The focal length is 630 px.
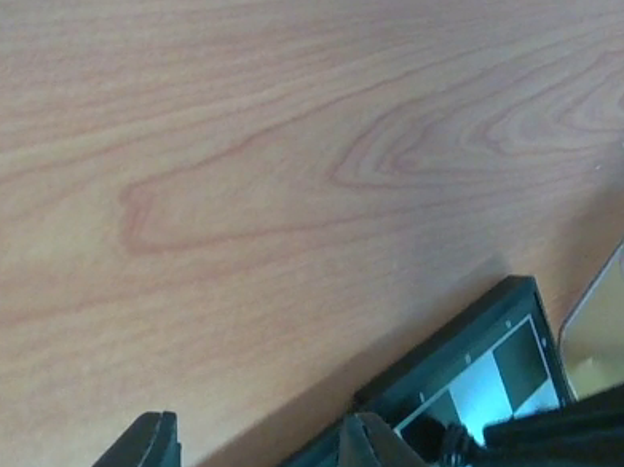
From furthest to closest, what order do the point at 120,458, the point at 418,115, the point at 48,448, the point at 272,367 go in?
1. the point at 418,115
2. the point at 272,367
3. the point at 48,448
4. the point at 120,458

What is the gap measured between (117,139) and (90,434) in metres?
0.094

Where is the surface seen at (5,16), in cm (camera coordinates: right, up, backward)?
(-9.3, 6.6, -18.1)

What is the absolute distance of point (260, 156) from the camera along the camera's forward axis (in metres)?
0.234

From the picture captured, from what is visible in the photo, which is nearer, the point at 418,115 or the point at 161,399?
the point at 161,399

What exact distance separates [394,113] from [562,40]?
14.9 cm

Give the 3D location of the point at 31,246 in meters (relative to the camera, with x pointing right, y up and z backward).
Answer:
(-0.085, -0.004, -0.181)

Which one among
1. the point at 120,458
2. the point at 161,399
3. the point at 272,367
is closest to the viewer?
the point at 120,458

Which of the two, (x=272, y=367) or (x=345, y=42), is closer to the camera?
(x=272, y=367)

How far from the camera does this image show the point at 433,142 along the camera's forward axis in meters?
0.294

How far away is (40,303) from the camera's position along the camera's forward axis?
0.595ft

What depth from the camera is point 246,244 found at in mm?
228

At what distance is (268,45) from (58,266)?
0.385 ft

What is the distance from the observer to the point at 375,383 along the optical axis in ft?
0.828

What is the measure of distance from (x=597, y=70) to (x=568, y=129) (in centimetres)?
5.3

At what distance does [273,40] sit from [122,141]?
0.253 feet

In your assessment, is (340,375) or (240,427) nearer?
(240,427)

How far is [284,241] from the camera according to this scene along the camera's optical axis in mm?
238

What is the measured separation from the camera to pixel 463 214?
0.991 feet

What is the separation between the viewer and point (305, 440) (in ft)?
0.776

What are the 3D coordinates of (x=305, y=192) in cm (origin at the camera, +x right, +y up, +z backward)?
(-0.3, 1.6, -24.6)

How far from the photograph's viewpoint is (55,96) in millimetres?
189

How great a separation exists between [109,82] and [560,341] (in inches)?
10.35
